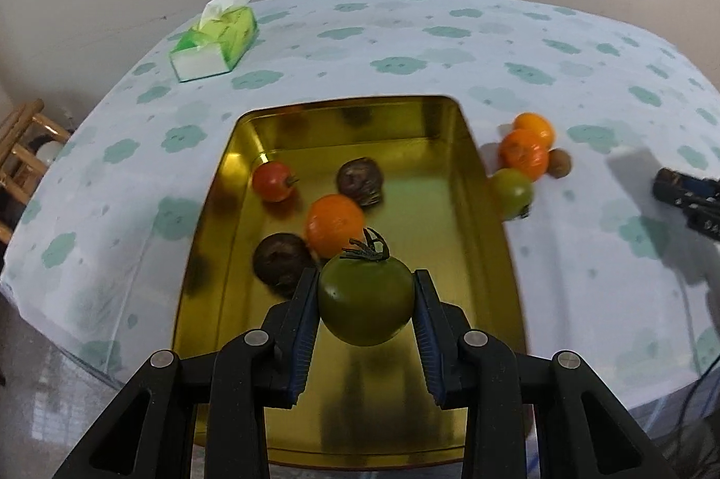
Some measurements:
Q: Which of the greenish tomato at 367,289 or the small red tomato at 274,179 could the wrist camera touch with a longer straight move?
A: the small red tomato
Q: Where would the small brown fruit at 559,165 land, bottom or top, once the image is given a quarter-turn clockwise?
A: bottom
Q: If the image were wrongly displayed as its mirror image, which way would one look from the greenish tomato at 367,289 to find the small brown fruit at 559,165, left or right?
A: left
Q: Considering only the small red tomato at 274,179 and the greenish tomato at 367,289, is the greenish tomato at 367,289 in the background or the foreground?
A: the foreground
